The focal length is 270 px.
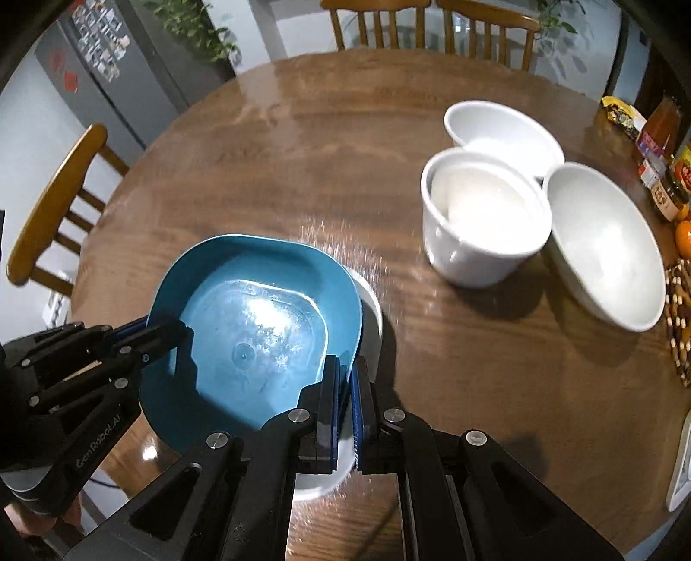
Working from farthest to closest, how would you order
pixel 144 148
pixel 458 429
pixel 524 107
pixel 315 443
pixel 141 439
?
pixel 144 148
pixel 524 107
pixel 141 439
pixel 458 429
pixel 315 443

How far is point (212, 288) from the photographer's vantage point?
154mm

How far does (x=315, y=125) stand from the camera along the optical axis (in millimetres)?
260

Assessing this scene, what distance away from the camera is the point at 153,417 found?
0.376 feet

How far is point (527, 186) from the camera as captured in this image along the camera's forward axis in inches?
4.92

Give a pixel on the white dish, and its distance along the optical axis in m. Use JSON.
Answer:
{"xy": [371, 314], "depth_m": 0.159}

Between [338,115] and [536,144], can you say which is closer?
[536,144]

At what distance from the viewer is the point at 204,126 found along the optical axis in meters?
0.328

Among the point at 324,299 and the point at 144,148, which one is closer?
the point at 324,299

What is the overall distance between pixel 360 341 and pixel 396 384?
5.0cm

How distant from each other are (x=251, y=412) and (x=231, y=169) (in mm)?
251

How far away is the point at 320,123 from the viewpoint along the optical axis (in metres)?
0.260

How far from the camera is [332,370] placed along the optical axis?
0.107 metres

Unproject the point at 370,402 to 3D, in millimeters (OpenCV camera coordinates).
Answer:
(10, 38, 87)

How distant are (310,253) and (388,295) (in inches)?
2.38

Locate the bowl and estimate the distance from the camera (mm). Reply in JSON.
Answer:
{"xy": [255, 327], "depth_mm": 144}

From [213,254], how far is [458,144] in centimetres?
19.1

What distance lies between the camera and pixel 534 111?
0.764ft

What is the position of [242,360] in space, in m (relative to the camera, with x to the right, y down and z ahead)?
(-0.057, 0.037, 0.139)
